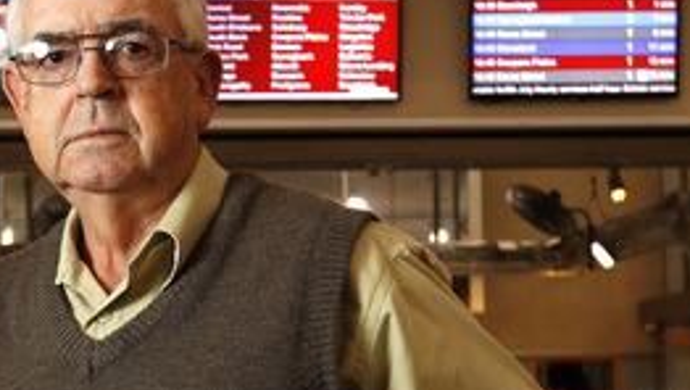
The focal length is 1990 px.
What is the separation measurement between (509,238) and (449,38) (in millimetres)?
12288

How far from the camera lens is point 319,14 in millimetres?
6918

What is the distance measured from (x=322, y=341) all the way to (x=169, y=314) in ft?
0.44

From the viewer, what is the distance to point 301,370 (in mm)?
1476

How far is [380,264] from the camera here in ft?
4.95

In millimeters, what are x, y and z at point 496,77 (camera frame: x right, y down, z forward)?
(524, -407, 6991)

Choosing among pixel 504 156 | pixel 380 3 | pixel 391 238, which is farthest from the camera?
pixel 504 156

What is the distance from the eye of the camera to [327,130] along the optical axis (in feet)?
23.1

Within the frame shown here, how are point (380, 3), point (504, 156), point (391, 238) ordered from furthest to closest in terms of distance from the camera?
1. point (504, 156)
2. point (380, 3)
3. point (391, 238)

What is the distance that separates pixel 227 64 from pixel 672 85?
156 cm

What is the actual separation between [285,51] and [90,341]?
5.37 m

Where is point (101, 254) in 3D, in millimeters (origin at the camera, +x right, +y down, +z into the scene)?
(-203, 49, 1652)

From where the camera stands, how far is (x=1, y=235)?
1794 centimetres

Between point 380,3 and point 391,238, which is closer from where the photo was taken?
point 391,238

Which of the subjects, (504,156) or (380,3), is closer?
(380,3)

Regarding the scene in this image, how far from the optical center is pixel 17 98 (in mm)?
1691

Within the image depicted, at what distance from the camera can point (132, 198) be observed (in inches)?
64.0

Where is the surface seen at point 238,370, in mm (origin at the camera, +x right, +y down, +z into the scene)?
(-80, 131, 1484)

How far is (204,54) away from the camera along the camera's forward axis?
5.46ft

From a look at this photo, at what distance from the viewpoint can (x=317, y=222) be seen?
154cm

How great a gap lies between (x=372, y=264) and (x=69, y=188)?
0.94 feet

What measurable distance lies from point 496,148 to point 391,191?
14359mm
